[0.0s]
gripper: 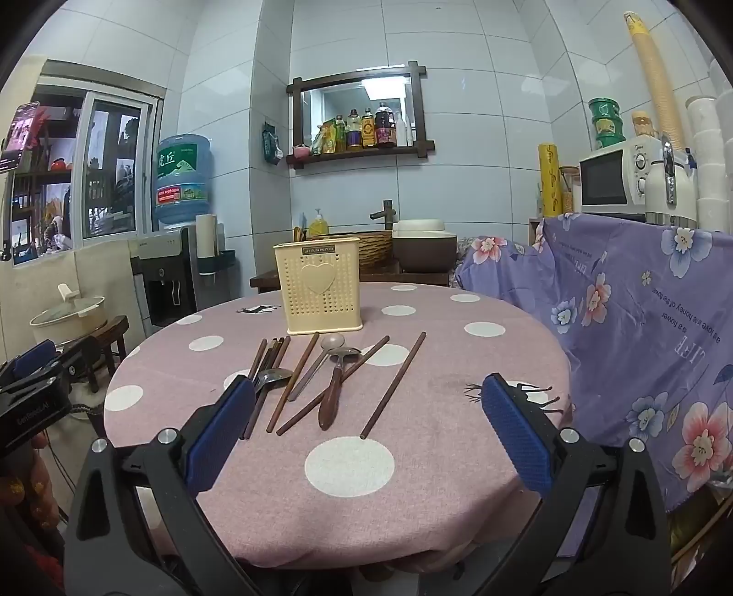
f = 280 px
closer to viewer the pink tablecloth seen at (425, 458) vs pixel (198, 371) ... pink tablecloth seen at (425, 458)
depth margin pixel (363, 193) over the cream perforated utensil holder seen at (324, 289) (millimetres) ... 933
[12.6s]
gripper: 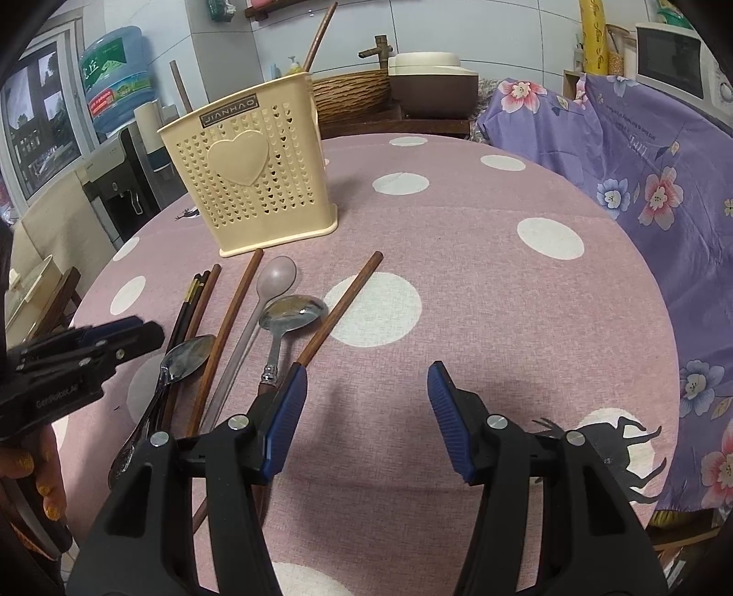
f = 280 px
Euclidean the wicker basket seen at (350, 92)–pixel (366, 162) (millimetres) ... 421
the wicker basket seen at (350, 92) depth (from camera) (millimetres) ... 627
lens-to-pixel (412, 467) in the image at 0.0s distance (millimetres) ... 189
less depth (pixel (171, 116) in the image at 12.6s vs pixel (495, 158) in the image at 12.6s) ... pixel (495, 158) in the image at 12.6s
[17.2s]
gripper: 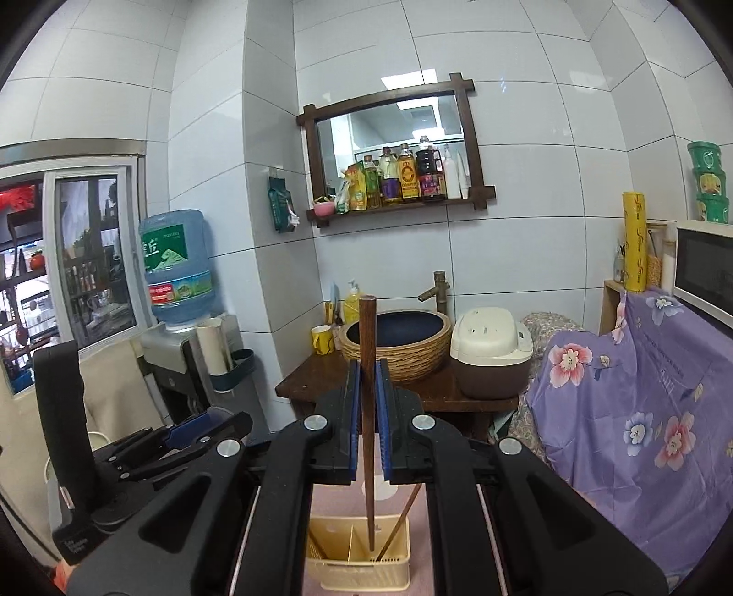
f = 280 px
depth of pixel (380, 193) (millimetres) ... 1041
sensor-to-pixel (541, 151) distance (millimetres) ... 847
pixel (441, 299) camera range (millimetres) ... 1054
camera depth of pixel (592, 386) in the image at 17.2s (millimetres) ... 546
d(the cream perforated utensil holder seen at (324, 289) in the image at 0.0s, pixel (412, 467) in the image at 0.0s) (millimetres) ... 328
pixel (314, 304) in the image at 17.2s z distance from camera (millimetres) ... 1239
